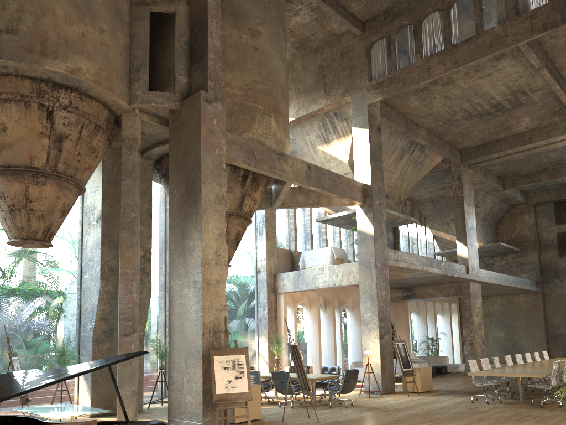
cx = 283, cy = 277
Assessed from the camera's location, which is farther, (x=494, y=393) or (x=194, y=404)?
(x=494, y=393)

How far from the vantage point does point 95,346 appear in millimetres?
11286

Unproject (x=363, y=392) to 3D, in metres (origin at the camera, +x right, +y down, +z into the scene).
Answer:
(2.45, 3.45, 14.68)

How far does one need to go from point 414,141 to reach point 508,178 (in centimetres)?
827

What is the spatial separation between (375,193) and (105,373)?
9.16 m

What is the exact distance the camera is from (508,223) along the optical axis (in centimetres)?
2781

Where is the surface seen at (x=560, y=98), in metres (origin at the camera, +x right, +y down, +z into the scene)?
(8.60, -5.55, 15.04)

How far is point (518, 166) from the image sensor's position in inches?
893

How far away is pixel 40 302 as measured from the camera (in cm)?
4063

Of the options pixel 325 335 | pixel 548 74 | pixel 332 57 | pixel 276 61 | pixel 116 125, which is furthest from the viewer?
pixel 325 335

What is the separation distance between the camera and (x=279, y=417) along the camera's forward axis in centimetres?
1041

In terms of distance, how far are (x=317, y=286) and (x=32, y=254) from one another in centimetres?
4250

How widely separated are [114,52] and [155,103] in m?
1.15

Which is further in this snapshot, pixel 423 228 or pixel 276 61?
pixel 423 228

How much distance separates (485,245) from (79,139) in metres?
21.6

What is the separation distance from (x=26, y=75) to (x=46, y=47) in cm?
61

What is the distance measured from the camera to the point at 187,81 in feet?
32.7

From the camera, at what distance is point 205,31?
9.74 meters

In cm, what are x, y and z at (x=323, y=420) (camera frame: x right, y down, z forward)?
(83, 289, 991)

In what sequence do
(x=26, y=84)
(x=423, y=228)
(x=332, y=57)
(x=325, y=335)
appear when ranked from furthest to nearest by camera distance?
(x=423, y=228), (x=325, y=335), (x=332, y=57), (x=26, y=84)

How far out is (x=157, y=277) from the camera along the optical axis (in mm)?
49144

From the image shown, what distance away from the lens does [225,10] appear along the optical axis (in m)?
11.9

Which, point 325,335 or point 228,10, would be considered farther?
point 325,335
